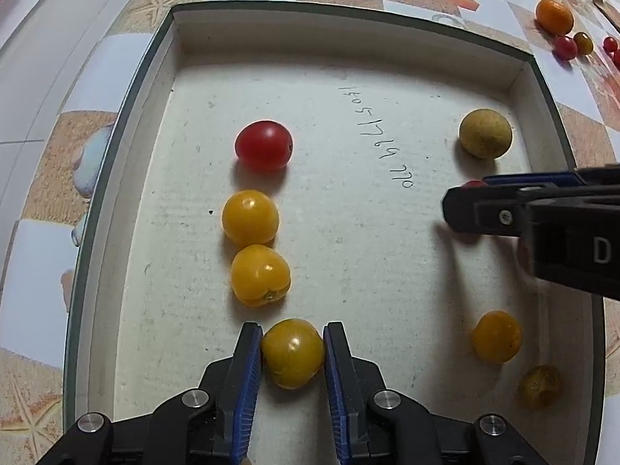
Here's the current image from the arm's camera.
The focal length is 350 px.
Checking the yellow tomato at (292, 352) against the red tomato at (263, 145), the one with less depth is the yellow tomato.
The physical width of the red tomato at (263, 145) comes out to 0.024 metres.
Measured from the camera, the shallow white tray at (347, 28) is 0.156 metres away.
